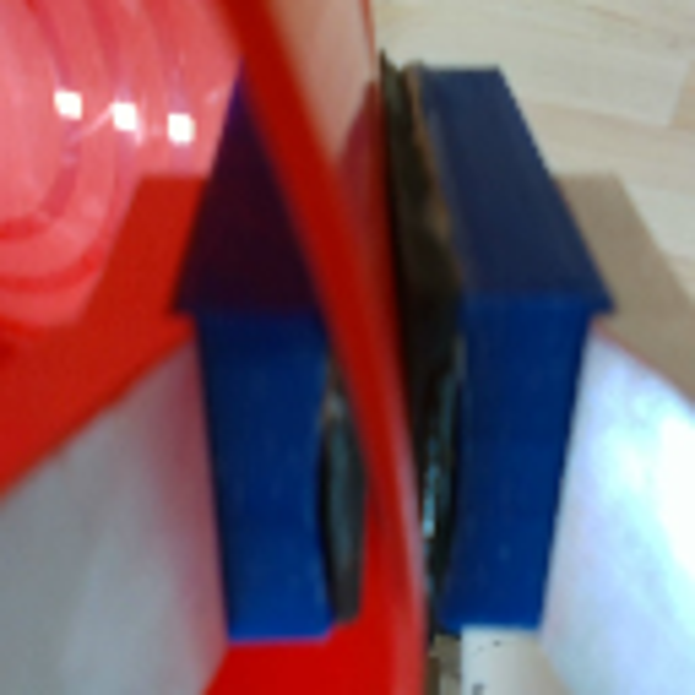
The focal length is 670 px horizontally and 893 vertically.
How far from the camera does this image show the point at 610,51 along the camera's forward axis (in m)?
0.361

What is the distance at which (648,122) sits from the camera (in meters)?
0.379

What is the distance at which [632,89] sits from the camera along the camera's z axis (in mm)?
370

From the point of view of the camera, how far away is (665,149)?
0.385 meters

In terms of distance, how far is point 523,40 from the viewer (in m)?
0.364

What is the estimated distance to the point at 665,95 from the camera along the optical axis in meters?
0.369

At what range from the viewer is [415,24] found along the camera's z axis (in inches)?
14.40
